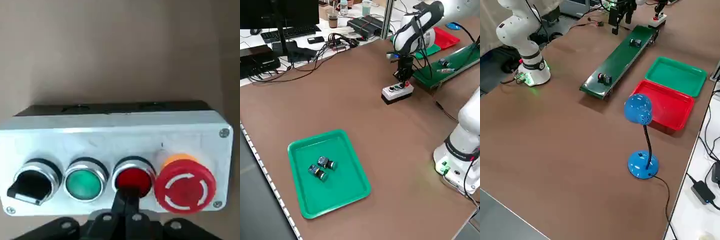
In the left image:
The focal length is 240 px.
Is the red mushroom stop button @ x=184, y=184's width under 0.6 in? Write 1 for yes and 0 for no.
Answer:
0
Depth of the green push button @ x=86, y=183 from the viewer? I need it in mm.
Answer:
About 158 mm.
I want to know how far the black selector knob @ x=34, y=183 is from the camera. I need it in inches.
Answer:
About 6.1 in.
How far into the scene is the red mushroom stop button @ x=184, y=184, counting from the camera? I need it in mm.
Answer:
About 145 mm.
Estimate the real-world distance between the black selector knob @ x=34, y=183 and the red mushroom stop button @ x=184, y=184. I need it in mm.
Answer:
About 98 mm.
